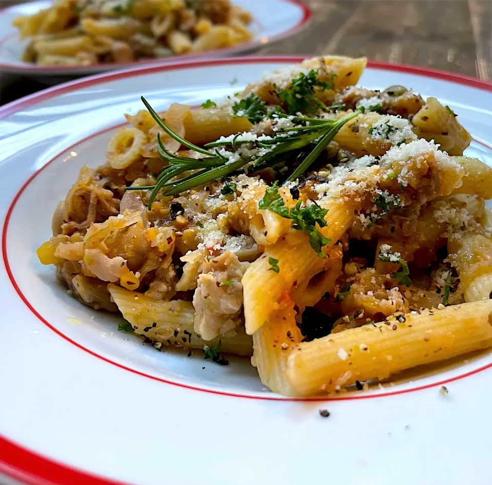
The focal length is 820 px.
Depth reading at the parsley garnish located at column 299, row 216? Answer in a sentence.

The camera sees the parsley garnish located at column 299, row 216 at a depth of 8.8 inches.

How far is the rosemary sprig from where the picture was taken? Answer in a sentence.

Looking through the camera, the rosemary sprig is about 10.4 inches away.

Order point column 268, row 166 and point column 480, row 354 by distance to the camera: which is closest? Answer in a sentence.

In the depth comparison of point column 268, row 166 and point column 480, row 354, the closer one is point column 480, row 354.

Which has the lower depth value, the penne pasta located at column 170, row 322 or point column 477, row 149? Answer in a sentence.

Between the penne pasta located at column 170, row 322 and point column 477, row 149, the lens is nearest to the penne pasta located at column 170, row 322.

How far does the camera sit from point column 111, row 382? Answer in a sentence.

From where the picture was taken, point column 111, row 382 is about 8.4 inches away.

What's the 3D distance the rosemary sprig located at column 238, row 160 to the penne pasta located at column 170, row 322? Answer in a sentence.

The estimated distance from the penne pasta located at column 170, row 322 to the rosemary sprig located at column 238, row 160 is 2.3 inches.

